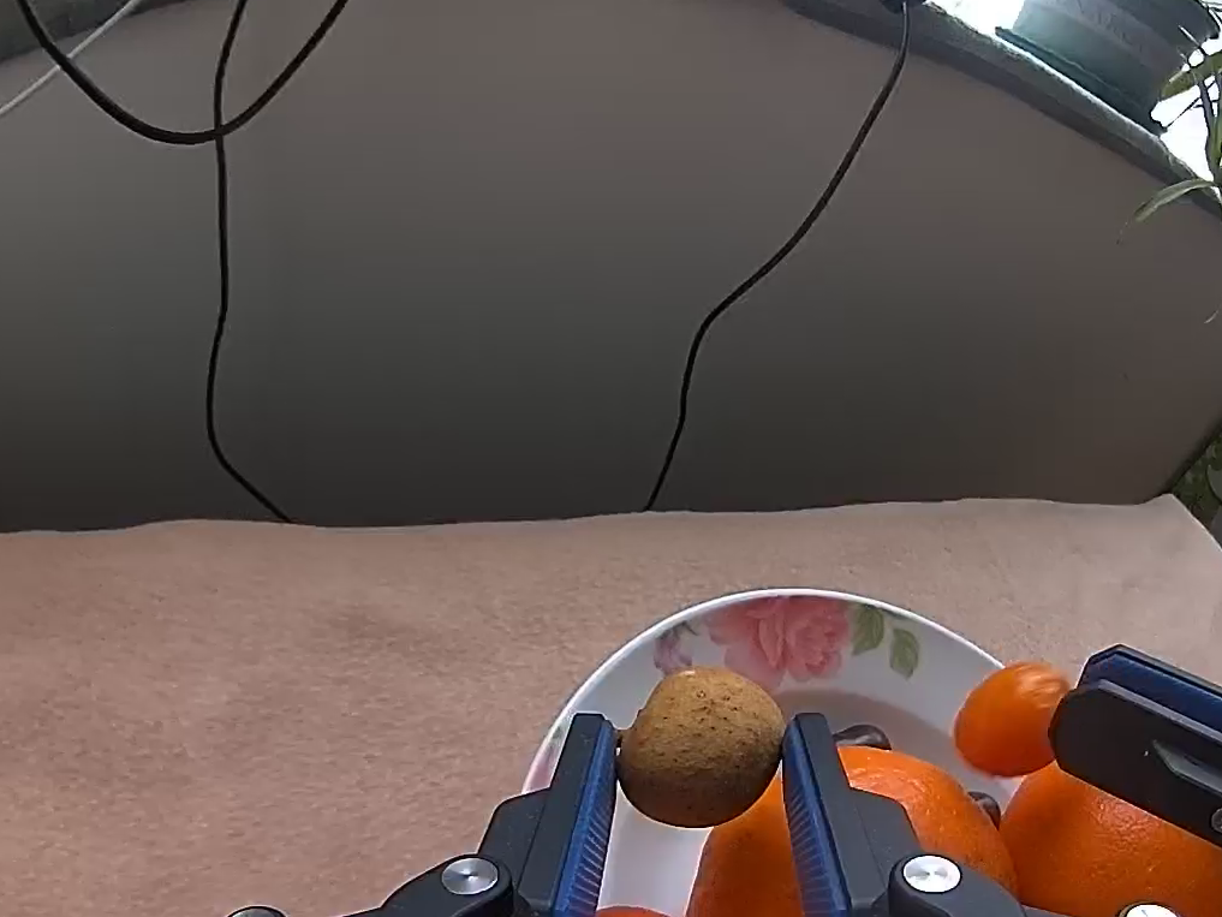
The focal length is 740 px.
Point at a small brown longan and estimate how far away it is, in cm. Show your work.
Pixel: (703, 742)
Endpoints: (655, 819), (748, 681)
Size in pixels = sqrt((748 - 655)^2 + (819 - 681)^2) = 166 px
Actual size ≈ 2.8 cm
Depth = focal length * actual size / size in pixels = 740 * 2.8 / 166 = 12.5 cm
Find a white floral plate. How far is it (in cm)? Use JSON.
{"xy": [857, 660], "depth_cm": 20.9}
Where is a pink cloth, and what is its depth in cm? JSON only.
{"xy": [183, 742], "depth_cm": 14.4}
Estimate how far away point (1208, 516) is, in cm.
72.1
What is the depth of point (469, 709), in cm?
18.3
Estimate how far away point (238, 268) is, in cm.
24.9
